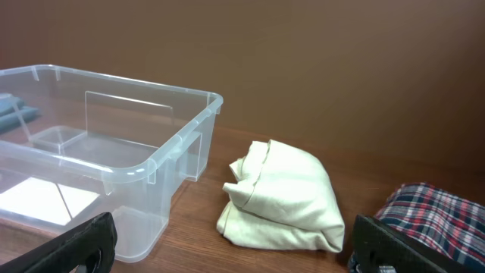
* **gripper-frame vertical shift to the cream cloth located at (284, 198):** 12.9 centimetres down
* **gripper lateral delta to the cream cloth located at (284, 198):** 5.5 centimetres right
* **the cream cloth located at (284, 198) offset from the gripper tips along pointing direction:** 17.8 centimetres
